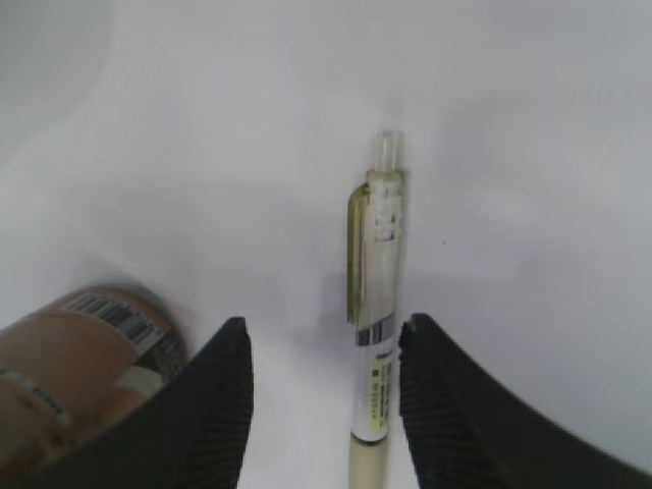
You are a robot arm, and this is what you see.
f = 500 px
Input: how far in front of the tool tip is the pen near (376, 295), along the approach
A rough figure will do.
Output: 2 cm.
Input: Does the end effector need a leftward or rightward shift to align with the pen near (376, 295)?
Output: Right.
